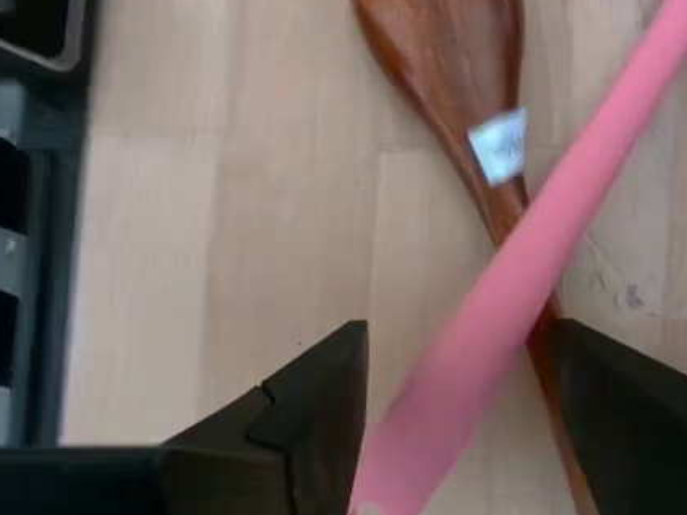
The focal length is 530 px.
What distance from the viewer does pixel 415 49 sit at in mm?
120

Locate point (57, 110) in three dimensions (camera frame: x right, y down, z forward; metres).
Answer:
(-0.084, -0.044, 0.166)

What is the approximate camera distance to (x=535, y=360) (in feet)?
0.374

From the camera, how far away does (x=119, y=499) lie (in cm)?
3.8

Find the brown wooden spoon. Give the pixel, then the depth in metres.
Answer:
(446, 38), 0.117 metres

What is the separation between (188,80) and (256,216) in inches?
1.78

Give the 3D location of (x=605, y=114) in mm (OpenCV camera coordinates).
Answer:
(55, -30, 105)

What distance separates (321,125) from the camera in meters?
0.140

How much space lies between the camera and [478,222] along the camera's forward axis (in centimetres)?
12.5

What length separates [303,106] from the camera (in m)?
0.142

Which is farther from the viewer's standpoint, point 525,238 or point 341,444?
point 525,238

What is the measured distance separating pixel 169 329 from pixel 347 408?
0.083 m

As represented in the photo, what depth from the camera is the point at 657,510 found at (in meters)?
0.065

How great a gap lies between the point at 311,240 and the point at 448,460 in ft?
0.209

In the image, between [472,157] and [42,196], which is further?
[42,196]

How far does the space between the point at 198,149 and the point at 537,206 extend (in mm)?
95

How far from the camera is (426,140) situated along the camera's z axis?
130 mm
